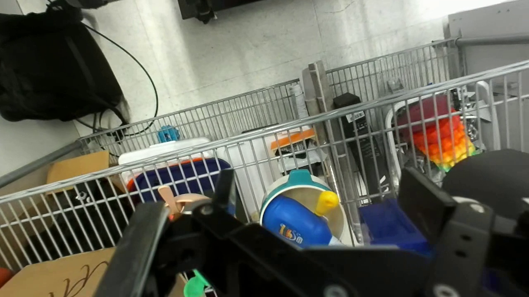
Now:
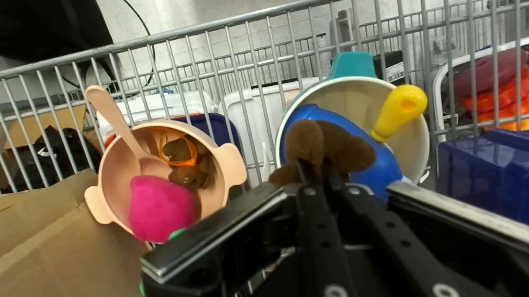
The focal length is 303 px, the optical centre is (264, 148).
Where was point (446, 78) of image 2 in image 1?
[395, 116]
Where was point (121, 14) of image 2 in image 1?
[126, 65]
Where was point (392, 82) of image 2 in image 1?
[353, 121]
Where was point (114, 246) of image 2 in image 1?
hidden
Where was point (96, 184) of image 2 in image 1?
hidden
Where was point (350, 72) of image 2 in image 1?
[299, 182]
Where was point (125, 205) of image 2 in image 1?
hidden
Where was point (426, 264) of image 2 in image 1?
on the gripper
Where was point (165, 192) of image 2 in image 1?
hidden
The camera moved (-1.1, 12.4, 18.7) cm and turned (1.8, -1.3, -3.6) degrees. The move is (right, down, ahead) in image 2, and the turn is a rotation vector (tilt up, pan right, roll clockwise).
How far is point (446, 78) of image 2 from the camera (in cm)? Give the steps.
Match in image 1: (395, 116)
Lens distortion: small
Without the rotation = (395, 116) rotated by (-1.8, 1.3, 3.6) degrees = (404, 134)
Shift in y = 134 - 78 = 56 px
Pixels from centre = 134 - 148 = -14 px
Depth = (focal length * move down - pixels from centre * move ahead) / shift = (303 * 12.4 - (-14) * 18.7) / 56 = (3757.2 - (-261.8)) / 56 = 4019 / 56 = 71.8 cm
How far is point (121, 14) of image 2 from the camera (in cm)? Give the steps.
Match in image 1: (126, 65)
Lens distortion: small
Without the rotation = (126, 65) rotated by (-1.8, 1.3, 3.6) degrees = (140, 68)
Shift in y = 68 - 14 = 54 px
Pixels from centre = 68 - 148 = -80 px
Depth = (focal length * move down - pixels from centre * move ahead) / shift = (303 * 12.4 - (-80) * 18.7) / 54 = (3757.2 - (-1496)) / 54 = 5253.2 / 54 = 97.3 cm
